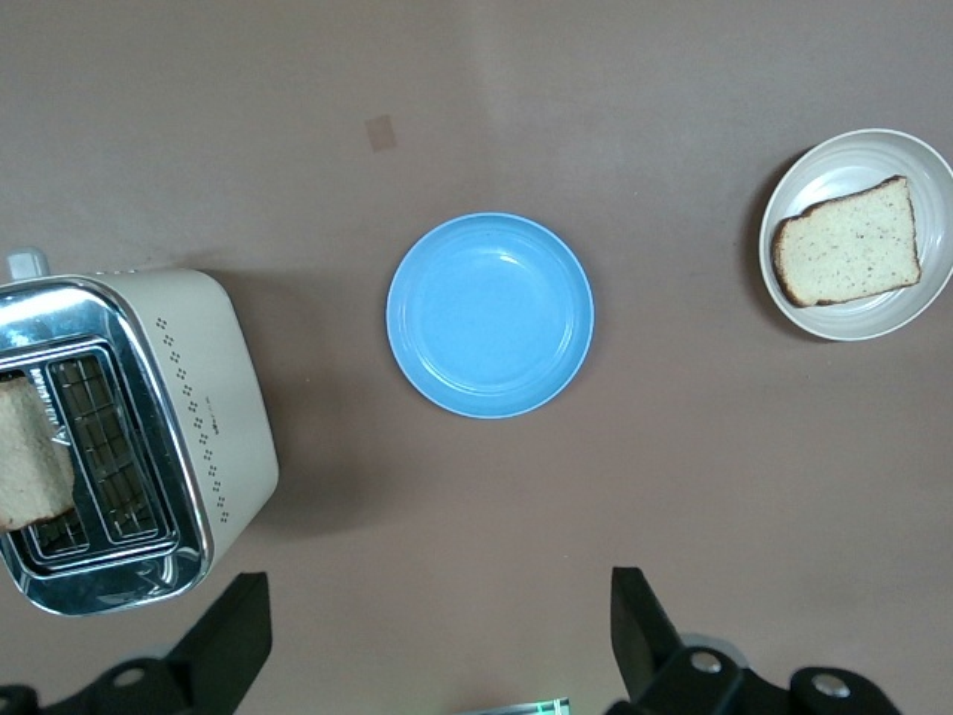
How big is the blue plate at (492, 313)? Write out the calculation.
Actual size ≈ 19.8 cm
Opposite edges: (387, 315), (593, 315)
Size in pixels = 593 - 387 = 206 px
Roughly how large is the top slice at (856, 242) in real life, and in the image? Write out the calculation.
Actual size ≈ 14.0 cm
Opposite edges: (773, 265), (915, 227)
Size in pixels = sqrt((915 - 773)^2 + (265 - 227)^2) = 147 px
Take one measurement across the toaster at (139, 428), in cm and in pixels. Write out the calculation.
Actual size ≈ 25.4 cm
Opposite edges: (139, 271), (139, 605)
Size in pixels = 605 - 271 = 334 px
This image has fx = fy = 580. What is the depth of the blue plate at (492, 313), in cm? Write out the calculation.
Distance = focal length * actual size / size in pixels = 580 * 19.8 / 206 = 55.7 cm
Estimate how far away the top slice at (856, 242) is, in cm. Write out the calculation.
Distance = focal length * actual size / size in pixels = 580 * 14.0 / 147 = 55.2 cm
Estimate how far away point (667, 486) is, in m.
0.618
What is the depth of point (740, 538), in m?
0.632
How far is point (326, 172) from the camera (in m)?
0.546
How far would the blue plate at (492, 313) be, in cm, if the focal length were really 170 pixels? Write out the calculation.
Distance = focal length * actual size / size in pixels = 170 * 19.8 / 206 = 16.3 cm
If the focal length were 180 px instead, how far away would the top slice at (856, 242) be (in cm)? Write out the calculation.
Distance = focal length * actual size / size in pixels = 180 * 14.0 / 147 = 17.1 cm
